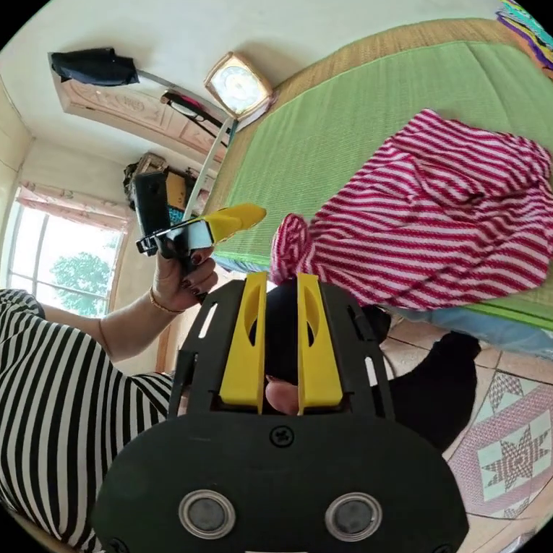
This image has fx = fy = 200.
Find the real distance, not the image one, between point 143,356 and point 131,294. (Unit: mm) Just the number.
880
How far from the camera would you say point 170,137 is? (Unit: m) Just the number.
1.393
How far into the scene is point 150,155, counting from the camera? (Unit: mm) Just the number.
1535
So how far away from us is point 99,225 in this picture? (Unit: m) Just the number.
1.816
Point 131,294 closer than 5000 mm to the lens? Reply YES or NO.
YES
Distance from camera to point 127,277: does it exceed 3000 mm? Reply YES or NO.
NO
